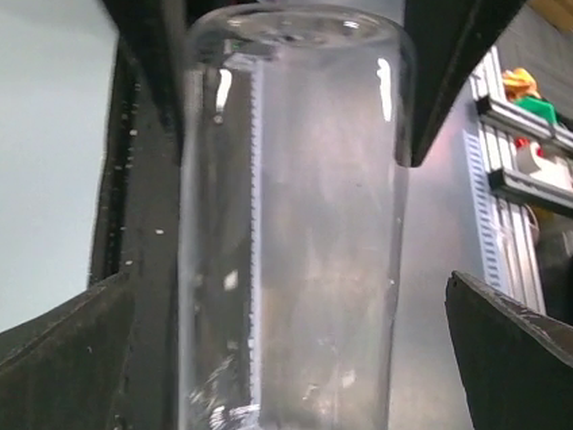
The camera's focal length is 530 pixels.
Who's closer to the camera, the spot at pixel (502, 125) or the spot at pixel (227, 422)? Answer in a sentence. Answer: Of the spot at pixel (502, 125) and the spot at pixel (227, 422), the shallower in depth is the spot at pixel (227, 422).
The spot at pixel (81, 83): less than 20cm from camera? Answer: no
Give the depth of the spot at pixel (470, 202) relative to the camera. A rough figure will do. Answer in a sentence. Answer: The image puts the spot at pixel (470, 202) at a depth of 71cm.
The spot at pixel (453, 141) or the spot at pixel (185, 145), farther from camera? Answer in a sentence. Answer: Comparing the spot at pixel (453, 141) with the spot at pixel (185, 145), the object at greater depth is the spot at pixel (453, 141).
depth of the spot at pixel (307, 253)
A rough figure will do. Answer in a sentence. Answer: The image puts the spot at pixel (307, 253) at a depth of 13cm.
Judging from the image, how far is the spot at pixel (470, 202) from the spot at pixel (307, 253)? A rough figure will do. Answer in a sentence. Answer: Going straight from the spot at pixel (470, 202) to the spot at pixel (307, 253) covers 63cm.
Measure the straight-line distance from the spot at pixel (453, 141) to the spot at pixel (502, 125). A rough figure will do. Answer in a sentence. Answer: The estimated distance from the spot at pixel (502, 125) to the spot at pixel (453, 141) is 12cm.
